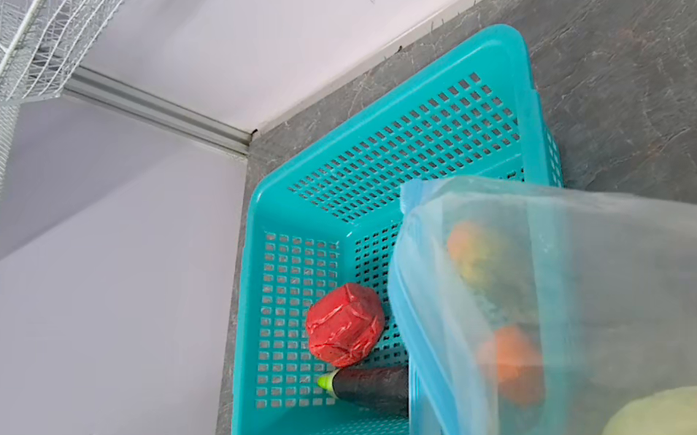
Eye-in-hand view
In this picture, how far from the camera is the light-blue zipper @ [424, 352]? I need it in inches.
3.9 in

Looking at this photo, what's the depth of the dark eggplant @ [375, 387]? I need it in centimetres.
43.1 cm

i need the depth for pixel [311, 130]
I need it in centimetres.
72.4 cm

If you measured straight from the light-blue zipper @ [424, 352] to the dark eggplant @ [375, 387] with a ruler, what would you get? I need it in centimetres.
35.0 cm

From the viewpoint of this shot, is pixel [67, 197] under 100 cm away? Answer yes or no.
yes

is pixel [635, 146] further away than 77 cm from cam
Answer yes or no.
no

